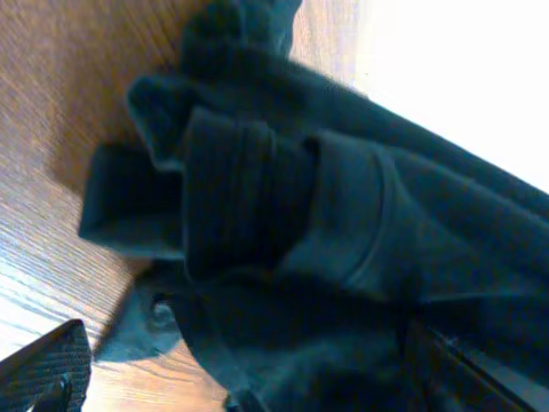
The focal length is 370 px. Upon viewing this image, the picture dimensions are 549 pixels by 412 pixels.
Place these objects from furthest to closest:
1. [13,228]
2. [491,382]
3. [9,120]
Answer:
[13,228] > [9,120] > [491,382]

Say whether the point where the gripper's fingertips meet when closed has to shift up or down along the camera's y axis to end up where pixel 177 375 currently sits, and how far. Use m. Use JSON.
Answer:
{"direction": "down", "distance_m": 0.150}

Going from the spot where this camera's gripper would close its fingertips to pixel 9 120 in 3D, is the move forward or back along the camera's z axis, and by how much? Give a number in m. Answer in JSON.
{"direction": "forward", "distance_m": 0.055}

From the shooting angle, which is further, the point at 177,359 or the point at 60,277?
the point at 177,359

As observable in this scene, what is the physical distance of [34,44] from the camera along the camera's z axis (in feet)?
0.479

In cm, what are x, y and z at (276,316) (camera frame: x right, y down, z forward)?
(0.0, 3.3, 11.2)

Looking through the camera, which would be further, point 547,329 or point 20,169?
point 20,169

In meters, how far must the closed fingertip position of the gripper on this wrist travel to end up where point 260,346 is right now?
0.016

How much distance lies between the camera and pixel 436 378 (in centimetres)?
8.2

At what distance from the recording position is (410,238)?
0.357ft

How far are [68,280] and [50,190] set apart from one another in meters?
0.063

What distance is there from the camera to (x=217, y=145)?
0.372ft

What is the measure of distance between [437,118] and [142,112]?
1.292ft

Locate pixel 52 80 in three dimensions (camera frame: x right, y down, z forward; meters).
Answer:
(-0.099, -0.056, 0.158)

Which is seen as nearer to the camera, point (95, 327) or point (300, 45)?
point (95, 327)

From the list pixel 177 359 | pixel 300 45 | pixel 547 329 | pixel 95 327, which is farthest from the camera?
pixel 177 359

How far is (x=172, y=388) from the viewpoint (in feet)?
1.296

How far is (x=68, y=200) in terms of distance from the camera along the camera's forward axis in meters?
0.191

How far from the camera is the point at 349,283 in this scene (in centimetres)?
11.0

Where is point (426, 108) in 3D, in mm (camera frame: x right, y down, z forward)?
(183, -119, 463)

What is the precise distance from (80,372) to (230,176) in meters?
0.066

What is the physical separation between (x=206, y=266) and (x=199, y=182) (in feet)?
0.086

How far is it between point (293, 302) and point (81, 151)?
0.461 ft

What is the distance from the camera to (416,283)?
109 millimetres

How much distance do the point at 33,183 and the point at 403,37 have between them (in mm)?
389

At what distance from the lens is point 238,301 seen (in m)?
0.114

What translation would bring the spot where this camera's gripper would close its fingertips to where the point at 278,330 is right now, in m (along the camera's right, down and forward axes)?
(0.009, 0.003, 0.015)
